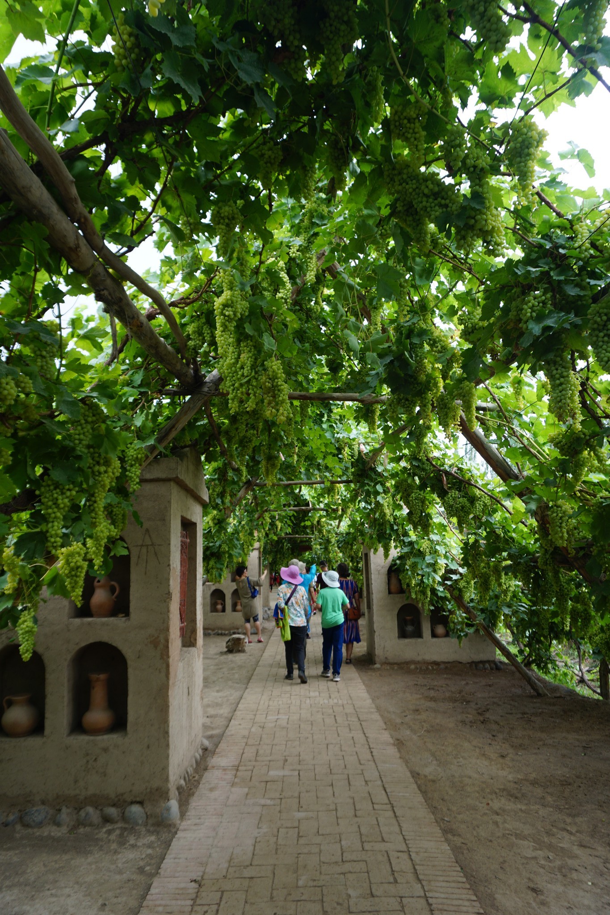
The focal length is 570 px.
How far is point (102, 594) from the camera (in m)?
4.348
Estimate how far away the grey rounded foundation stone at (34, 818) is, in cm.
383.4
